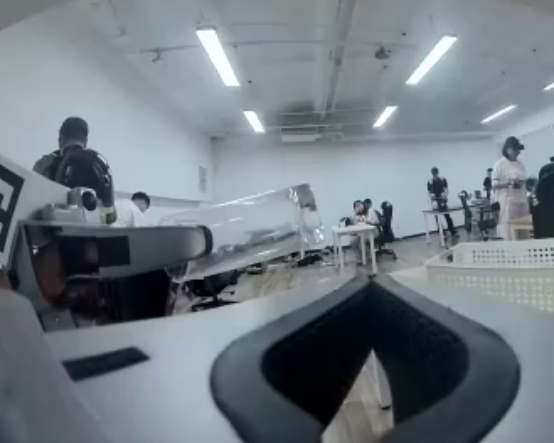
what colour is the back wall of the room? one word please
white
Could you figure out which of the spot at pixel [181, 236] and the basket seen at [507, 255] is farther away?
basket seen at [507, 255]
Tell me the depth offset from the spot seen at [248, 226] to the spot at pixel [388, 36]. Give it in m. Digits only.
2.58
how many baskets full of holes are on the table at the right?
just one
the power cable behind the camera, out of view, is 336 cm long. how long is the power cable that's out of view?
the power cable is 336 cm long.
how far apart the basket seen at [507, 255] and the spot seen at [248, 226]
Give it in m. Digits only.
0.72
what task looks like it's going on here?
the gripper seems to be handling a clear plastic bag or package over a white table.
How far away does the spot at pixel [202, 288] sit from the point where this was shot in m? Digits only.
3.11
